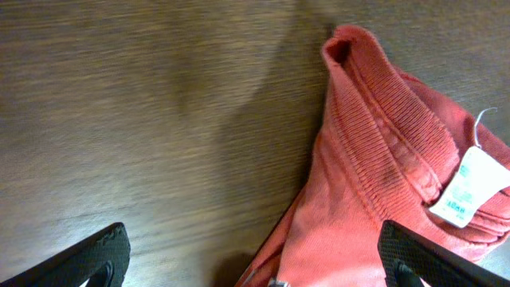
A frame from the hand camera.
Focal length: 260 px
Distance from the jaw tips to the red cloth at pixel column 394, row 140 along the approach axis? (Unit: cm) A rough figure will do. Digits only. 4
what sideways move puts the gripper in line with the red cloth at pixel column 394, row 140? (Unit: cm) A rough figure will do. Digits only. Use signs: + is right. 7
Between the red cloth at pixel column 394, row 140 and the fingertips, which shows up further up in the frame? the red cloth at pixel column 394, row 140
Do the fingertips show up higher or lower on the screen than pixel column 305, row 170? lower
